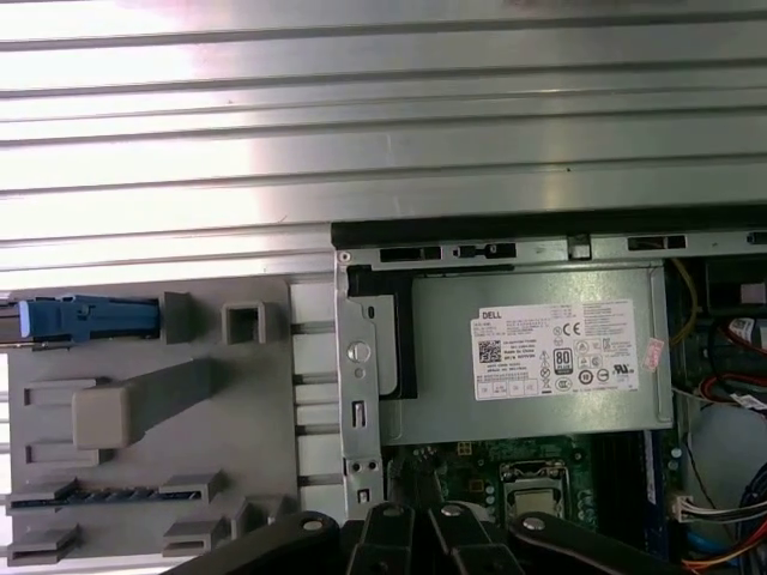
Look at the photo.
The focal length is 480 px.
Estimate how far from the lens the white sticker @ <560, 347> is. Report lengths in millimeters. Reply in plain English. The camera is separated from the white sticker @ <560, 347> by 219 millimeters.
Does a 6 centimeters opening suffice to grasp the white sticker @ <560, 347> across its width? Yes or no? Yes
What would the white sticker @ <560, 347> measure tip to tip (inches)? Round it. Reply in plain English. Lengthwise, the white sticker @ <560, 347> comes in at around 3 inches.
